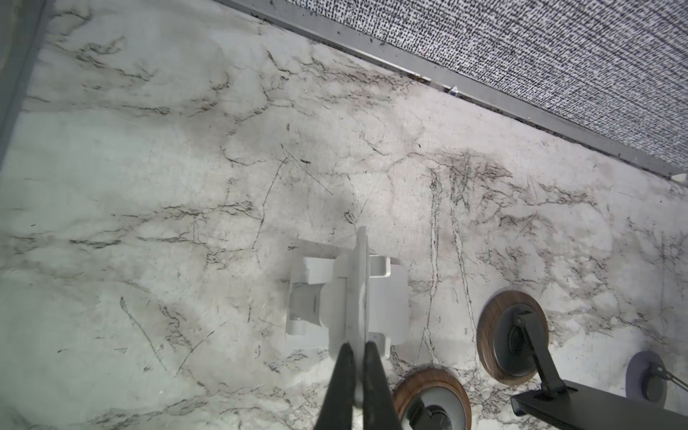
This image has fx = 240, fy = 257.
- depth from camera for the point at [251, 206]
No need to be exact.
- Approximately 21 centimetres.
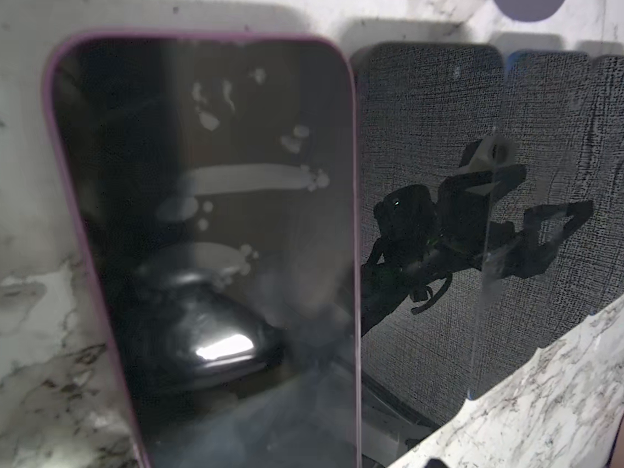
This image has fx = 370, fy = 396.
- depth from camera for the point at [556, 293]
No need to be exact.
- Approximately 22 centimetres.
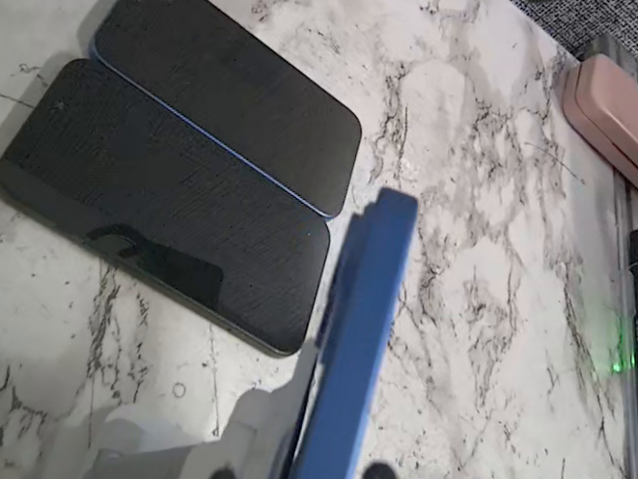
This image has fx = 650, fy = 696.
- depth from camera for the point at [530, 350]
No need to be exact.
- Approximately 39 centimetres.
